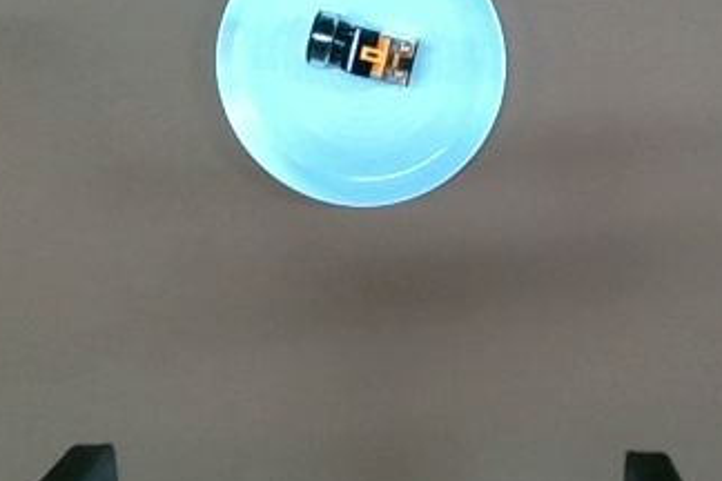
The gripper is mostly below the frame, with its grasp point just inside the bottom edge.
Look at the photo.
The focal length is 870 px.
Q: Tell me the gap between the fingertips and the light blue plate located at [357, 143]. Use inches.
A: 16.6 in.
